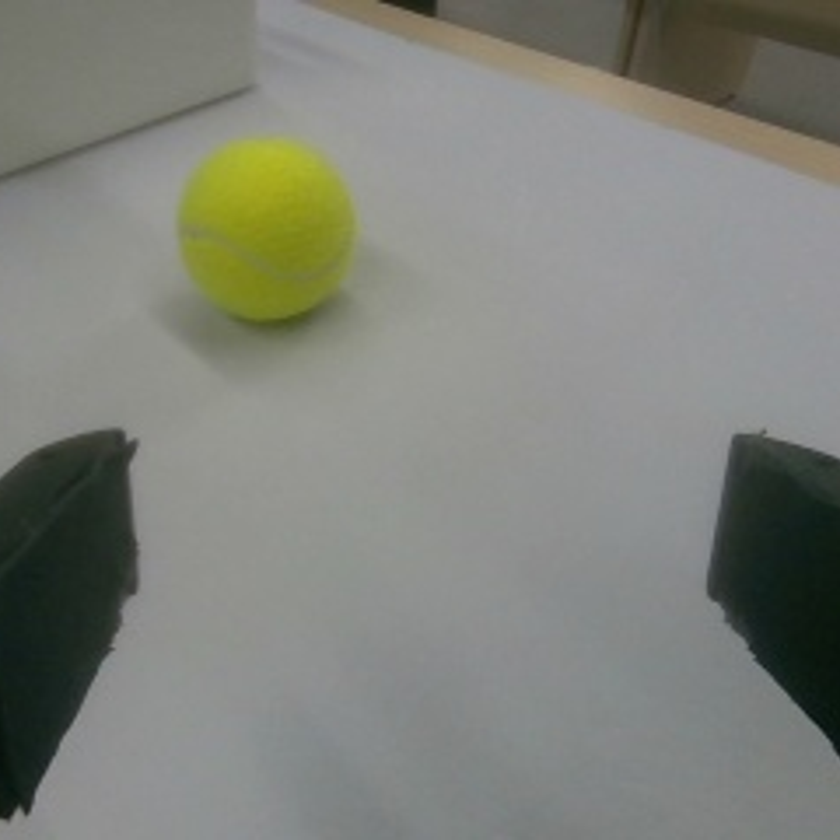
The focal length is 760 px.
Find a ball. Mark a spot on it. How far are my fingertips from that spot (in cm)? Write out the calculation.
Where the fingertips would meet: pixel (412, 464), depth ≈ 11.2 cm
Ball: pixel (267, 225), depth ≈ 26.2 cm
Ahead = object depth − fingertip depth = 26.2 − 11.2 = 15.0 cm
Right of the fingertips ≈ -3.8 cm
Down from the fingertips ≈ -7.3 cm
Total distance = √(ahead² + right² + down²) = √(15.0² + (-3.8)² + (-7.3)²) = 17.1 cm
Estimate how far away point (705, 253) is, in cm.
33.9
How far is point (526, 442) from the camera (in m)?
0.26
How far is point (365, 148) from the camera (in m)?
0.41
